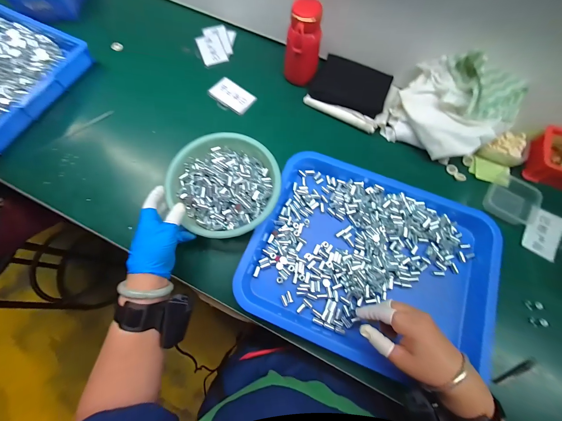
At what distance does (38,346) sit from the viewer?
1.142m

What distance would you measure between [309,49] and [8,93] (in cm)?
63.3

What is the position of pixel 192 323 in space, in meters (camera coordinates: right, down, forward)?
(-0.408, 0.523, 1.134)

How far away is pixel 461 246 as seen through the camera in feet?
1.449

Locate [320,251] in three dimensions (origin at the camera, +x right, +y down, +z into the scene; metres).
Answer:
(0.069, 0.070, 0.425)

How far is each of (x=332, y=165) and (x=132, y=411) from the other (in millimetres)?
461

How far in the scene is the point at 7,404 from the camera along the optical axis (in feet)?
3.539

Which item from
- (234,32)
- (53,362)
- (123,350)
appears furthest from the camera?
(53,362)

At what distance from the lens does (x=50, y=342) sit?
3.771 ft

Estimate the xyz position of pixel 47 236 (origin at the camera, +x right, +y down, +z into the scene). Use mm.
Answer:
(-1003, 110, 1056)

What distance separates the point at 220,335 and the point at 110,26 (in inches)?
46.23

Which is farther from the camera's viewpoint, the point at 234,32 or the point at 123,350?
the point at 234,32

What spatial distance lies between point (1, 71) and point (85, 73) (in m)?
0.163

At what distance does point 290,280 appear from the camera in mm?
409

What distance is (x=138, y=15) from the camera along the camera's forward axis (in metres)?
0.604

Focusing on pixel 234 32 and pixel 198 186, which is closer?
pixel 198 186

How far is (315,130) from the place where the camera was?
1.884ft

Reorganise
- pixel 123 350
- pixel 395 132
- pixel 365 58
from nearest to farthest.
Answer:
pixel 123 350
pixel 395 132
pixel 365 58

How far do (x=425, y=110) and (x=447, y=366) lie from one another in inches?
16.94

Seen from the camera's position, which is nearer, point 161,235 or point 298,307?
point 161,235

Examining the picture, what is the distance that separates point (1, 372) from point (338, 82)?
1.801 meters

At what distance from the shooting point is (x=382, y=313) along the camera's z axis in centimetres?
31.1

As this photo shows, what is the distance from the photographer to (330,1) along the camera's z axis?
57.5 centimetres
